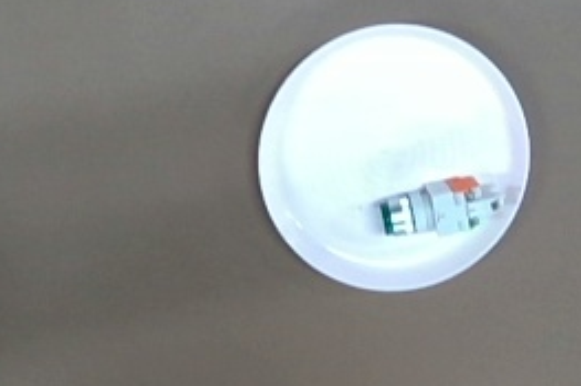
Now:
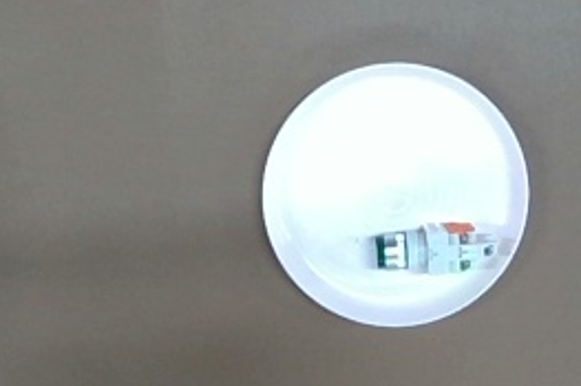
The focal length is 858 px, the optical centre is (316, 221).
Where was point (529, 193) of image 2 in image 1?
[529, 140]
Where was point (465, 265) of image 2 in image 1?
[473, 223]
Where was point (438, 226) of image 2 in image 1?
[441, 184]
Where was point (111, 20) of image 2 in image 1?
[74, 18]
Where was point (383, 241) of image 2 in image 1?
[387, 207]
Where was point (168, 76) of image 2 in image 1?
[143, 68]
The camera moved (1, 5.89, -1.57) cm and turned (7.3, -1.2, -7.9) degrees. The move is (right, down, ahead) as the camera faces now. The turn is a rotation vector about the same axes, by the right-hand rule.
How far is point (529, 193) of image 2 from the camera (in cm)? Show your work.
In image 1: (529, 140)
Lens distortion: small
Corrected for the turn = (529, 140) rotated by (-7.3, 1.2, 7.9) degrees = (549, 280)
Shift in y = 280 - 193 = 87 px
Pixels from centre = 280 - 221 = 59 px
Depth = (focal length * move down - pixels from centre * move ahead) / shift = (858 * 5.89 - 59 * (-1.57)) / 87 = (5053.62 - (-92.63)) / 87 = 5146.25 / 87 = 59.2 cm
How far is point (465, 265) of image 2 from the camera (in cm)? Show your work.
In image 1: (473, 223)
Lens distortion: small
Corrected for the turn = (473, 223) rotated by (-7.3, 1.2, 7.9) degrees = (484, 356)
Shift in y = 356 - 265 = 91 px
Pixels from centre = 356 - 221 = 135 px
Depth = (focal length * move down - pixels from centre * move ahead) / shift = (858 * 5.89 - 135 * (-1.57)) / 91 = (5053.62 - (-211.95)) / 91 = 5265.57 / 91 = 57.9 cm
